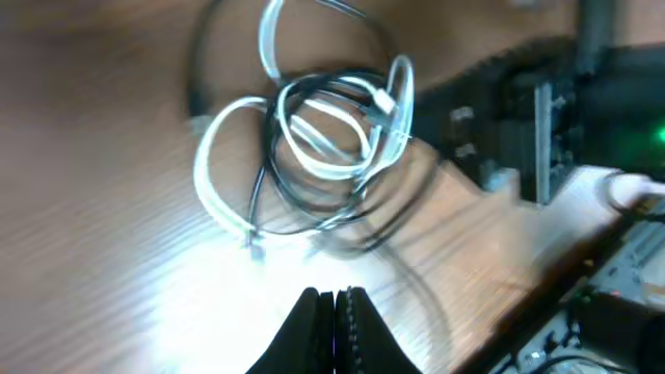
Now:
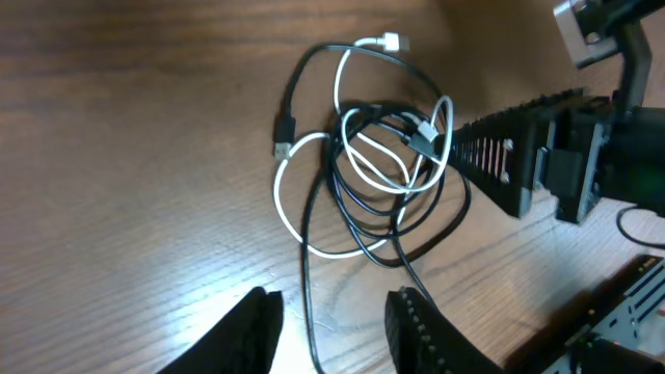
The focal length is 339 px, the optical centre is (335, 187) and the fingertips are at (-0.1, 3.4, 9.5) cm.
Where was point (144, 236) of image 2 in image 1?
[51, 242]
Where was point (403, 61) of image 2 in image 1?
[352, 7]
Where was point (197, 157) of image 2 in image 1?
[94, 144]
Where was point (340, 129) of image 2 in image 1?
[276, 107]
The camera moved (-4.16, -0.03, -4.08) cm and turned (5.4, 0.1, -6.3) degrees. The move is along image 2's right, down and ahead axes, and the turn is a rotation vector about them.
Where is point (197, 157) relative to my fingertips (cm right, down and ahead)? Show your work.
Same point in image 1: (94, 144)
Lens distortion: small
Corrected for the turn = (94, 144) rotated by (-5.4, -0.1, 6.3) degrees = (100, 150)
Parallax in x = 100 - 197 = -97 px
Pixels from centre = 100 - 335 = -235 px
Depth = (focal length * move right - pixels from centre * move ahead) / parallax = (339 * (-4.16) - (-235) * (-4.08)) / (-97) = (-1410.24 - 958.8) / (-97) = -2369.04 / (-97) = 24.4 cm
Right of the camera = (x - centre x) * depth / focal length = (197 - 335) * 24.4 / 339 = -9.9 cm
Down from the camera = (y - centre y) * depth / focal length = (157 - 187) * 24.4 / 339 = -2.2 cm
From the fingertips = (right, down, depth) - fingertips = (-9.9, -2.2, 24.4) - (-0.1, 3.4, 9.5) = (-9.8, -5.6, 14.9) cm
Would the fingertips close on that exact spot? no
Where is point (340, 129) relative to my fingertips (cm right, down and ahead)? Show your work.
Same point in image 1: (276, 107)
Lens distortion: small
Corrected for the turn = (276, 107) rotated by (-5.4, -0.1, 6.3) degrees = (284, 134)
Parallax in x = 284 - 340 = -56 px
Pixels from centre = 284 - 335 = -51 px
Depth = (focal length * move right - pixels from centre * move ahead) / parallax = (339 * (-4.16) - (-51) * (-4.08)) / (-56) = (-1410.24 - 208.08) / (-56) = -1618.32 / (-56) = 28.9 cm
Right of the camera = (x - centre x) * depth / focal length = (340 - 335) * 28.9 / 339 = 0.4 cm
Down from the camera = (y - centre y) * depth / focal length = (129 - 187) * 28.9 / 339 = -4.9 cm
From the fingertips = (right, down, depth) - fingertips = (0.4, -4.9, 28.9) - (-0.1, 3.4, 9.5) = (0.5, -8.3, 19.4) cm
Would the fingertips close on that exact spot? no
